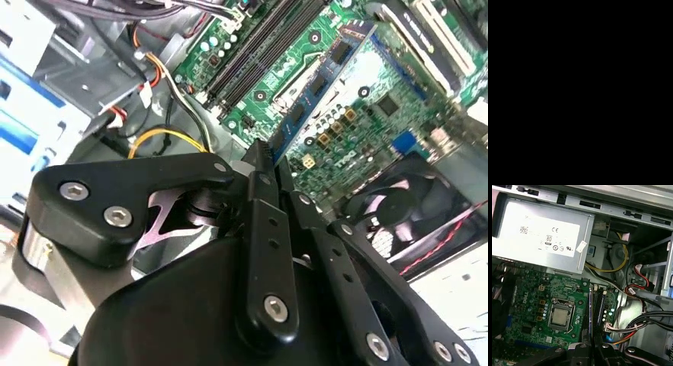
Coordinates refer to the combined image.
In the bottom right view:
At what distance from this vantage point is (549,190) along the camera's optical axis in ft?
0.602

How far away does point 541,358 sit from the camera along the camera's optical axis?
0.297 ft

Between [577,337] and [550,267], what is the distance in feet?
0.669

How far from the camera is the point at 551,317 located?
1.063 ft

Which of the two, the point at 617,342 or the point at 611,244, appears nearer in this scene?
the point at 617,342

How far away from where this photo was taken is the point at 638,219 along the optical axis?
0.616 ft

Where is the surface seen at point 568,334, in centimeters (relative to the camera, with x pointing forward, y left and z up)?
(33.0, 3.1, -13.0)

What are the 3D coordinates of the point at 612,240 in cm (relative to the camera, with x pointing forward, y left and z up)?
(19.8, -3.9, 4.6)

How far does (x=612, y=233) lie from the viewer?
0.204 meters

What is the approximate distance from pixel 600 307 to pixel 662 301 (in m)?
0.122

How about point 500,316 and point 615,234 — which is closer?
point 615,234

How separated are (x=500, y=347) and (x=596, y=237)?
305mm

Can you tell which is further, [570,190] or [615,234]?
[615,234]

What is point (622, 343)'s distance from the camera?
0.944 ft

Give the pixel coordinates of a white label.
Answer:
(548, 235)

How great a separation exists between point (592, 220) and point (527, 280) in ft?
0.687

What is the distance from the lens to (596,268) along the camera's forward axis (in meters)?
0.315

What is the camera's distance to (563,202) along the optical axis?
0.608 ft
